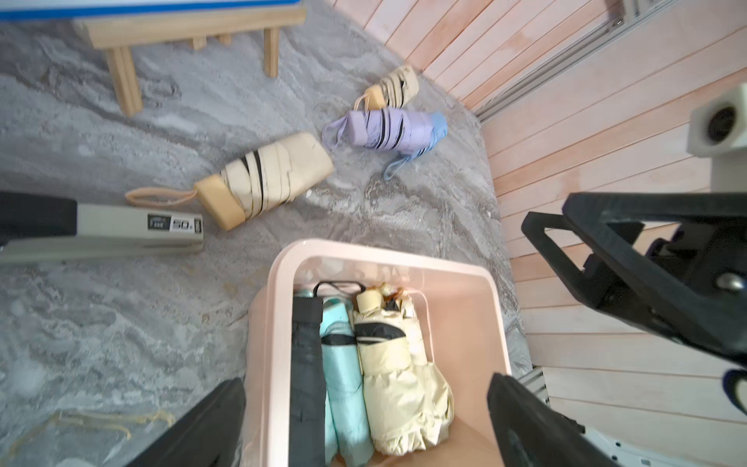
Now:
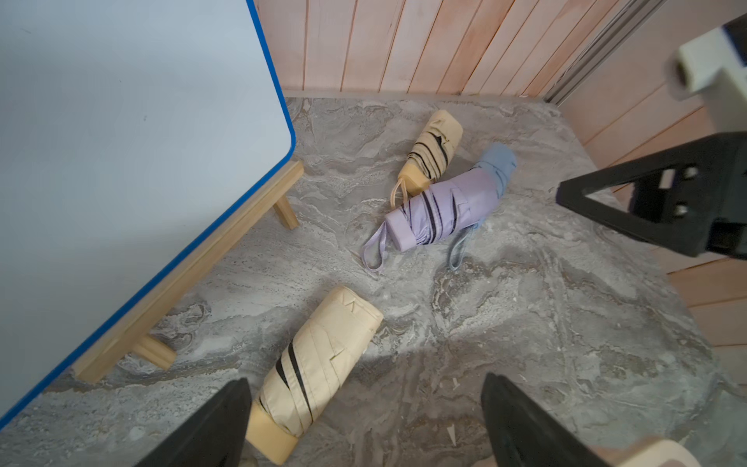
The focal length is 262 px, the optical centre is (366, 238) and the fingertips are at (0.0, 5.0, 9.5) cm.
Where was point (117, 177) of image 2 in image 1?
out of view
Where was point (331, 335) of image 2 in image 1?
[292, 155]
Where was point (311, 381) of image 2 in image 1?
[269, 178]
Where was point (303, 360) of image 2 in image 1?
[265, 160]
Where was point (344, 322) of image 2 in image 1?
[303, 152]
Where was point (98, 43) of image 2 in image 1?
out of view
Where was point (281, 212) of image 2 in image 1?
[270, 54]
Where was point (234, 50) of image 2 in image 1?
out of view
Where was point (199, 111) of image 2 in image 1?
out of view
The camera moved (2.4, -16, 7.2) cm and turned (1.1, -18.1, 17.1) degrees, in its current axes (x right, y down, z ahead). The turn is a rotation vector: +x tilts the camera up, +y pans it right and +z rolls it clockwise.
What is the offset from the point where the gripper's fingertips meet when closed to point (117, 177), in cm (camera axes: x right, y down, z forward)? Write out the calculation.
Match in image 1: out of view, so can't triangulate
Depth by eye ≈ 15.4 cm
Right of the camera ≈ -14.7 cm
Down from the camera ≈ -3.4 cm
From the fingertips = (right, down, depth) - fingertips = (-14.7, -3.4, 15.4) - (0.0, 5.0, 9.5) = (-14.7, -8.4, 5.9) cm
Between the fingers? no
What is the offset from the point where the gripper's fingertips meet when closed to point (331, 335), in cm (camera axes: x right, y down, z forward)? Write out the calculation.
Match in image 1: (292, 155)
Lens distortion: small, but non-square pixels can throw off triangulation
Depth by eye ≈ 25.8 cm
Right of the camera ≈ -3.4 cm
Down from the camera ≈ 8.9 cm
From the fingertips = (right, down, depth) - fingertips = (-3.4, 8.9, 25.8) - (0.0, 5.0, 9.5) = (-3.4, 3.9, 16.3) cm
Between the fingers? no
